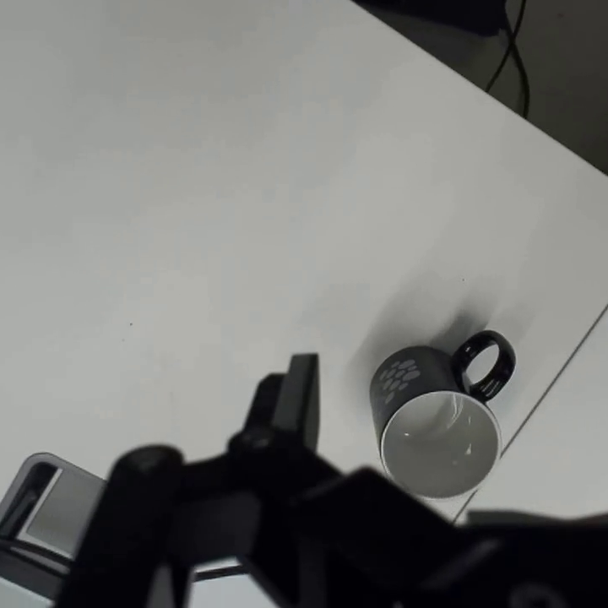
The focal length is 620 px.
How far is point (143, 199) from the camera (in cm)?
46.6
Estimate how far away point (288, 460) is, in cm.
11.0
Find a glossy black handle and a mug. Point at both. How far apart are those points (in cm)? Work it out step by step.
Glossy black handle: at (488, 339), depth ≈ 47.3 cm
Mug: at (435, 423), depth ≈ 51.4 cm
Gap across the image ≈ 8.1 cm
Depth gap = 51.4 - 47.3 = 4.1 cm
Straight-line distance = sqrt(gap across the image^2 + depth gap^2) = sqrt(8.1^2 + 4.1^2) = 9.1 cm
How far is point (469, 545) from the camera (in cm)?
8.4
